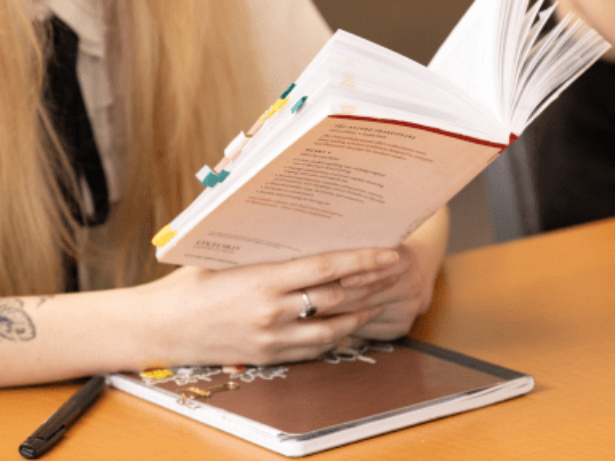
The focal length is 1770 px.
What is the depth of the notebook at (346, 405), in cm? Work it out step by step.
Endpoints: (106, 378), (532, 386)
Real span ~ 26.9 cm
Apparent span = sqrt((532 - 106)**2 + (386 - 378)**2) = 426 px
Depth = focal length * real span / apparent span = 1770 * 26.9 / 426 = 111.8 cm
